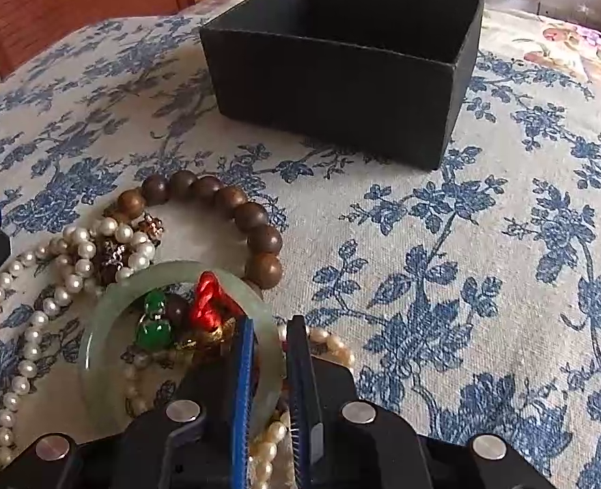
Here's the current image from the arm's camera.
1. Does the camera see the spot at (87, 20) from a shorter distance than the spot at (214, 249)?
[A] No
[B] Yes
A
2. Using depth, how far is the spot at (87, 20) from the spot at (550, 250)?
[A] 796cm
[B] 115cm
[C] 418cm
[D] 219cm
B
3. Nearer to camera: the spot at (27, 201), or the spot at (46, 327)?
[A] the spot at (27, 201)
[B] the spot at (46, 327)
B
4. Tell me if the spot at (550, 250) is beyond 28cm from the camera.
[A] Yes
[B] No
B
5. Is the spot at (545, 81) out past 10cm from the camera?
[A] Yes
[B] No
A
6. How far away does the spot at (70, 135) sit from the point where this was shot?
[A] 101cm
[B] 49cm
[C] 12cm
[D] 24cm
D
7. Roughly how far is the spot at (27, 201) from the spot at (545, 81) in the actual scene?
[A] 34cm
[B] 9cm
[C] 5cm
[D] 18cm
A
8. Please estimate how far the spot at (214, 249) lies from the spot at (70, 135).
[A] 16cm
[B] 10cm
A
